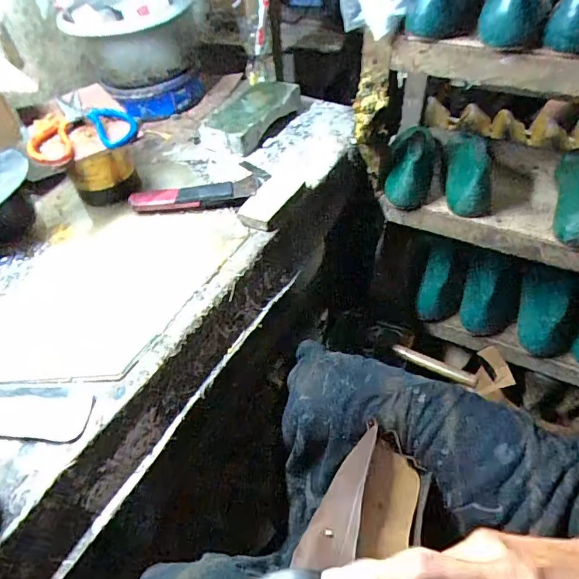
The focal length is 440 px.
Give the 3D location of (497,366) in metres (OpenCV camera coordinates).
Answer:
(0.419, 0.156, 0.884)

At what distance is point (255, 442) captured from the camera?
0.933m

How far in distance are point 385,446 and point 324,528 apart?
14.6cm

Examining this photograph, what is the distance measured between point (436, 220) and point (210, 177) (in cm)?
38.1

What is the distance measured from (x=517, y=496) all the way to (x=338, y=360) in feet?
0.717

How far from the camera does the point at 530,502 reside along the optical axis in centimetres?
38.1

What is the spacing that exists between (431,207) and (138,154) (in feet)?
1.659

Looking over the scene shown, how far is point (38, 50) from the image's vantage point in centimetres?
87.3

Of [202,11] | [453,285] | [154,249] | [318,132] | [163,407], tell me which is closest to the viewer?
[163,407]

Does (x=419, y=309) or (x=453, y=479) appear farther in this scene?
(x=419, y=309)

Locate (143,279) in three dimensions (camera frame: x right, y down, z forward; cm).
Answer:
(-19.1, -1.3, 57.2)

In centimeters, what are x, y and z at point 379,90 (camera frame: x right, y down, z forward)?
(12.9, -28.7, 63.5)

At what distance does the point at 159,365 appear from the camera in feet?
1.474

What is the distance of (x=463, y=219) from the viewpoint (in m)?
0.712

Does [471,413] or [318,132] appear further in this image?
[318,132]

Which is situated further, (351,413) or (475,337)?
(475,337)

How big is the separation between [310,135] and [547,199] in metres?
0.407

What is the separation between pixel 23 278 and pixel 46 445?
0.251 meters

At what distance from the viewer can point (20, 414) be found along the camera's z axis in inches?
16.22

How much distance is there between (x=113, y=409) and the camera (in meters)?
0.416

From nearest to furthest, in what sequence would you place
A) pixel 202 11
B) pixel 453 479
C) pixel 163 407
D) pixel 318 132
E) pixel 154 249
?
pixel 453 479 → pixel 163 407 → pixel 154 249 → pixel 318 132 → pixel 202 11

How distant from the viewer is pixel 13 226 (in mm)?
611

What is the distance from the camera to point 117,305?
567mm
